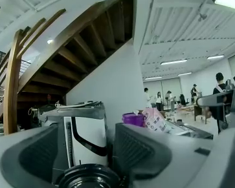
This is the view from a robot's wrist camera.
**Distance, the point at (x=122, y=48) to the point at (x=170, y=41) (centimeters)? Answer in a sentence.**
The distance of the point at (x=122, y=48) from the point at (x=170, y=41) is about 163.6 cm.

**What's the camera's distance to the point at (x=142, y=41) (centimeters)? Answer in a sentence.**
The z-distance from the camera to the point at (x=142, y=41) is 209.4 cm.

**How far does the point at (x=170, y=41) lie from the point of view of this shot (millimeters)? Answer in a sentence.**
In this image, the depth of the point at (x=170, y=41) is roughly 2641 mm.

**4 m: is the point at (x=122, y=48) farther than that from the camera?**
no

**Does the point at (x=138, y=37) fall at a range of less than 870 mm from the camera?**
no

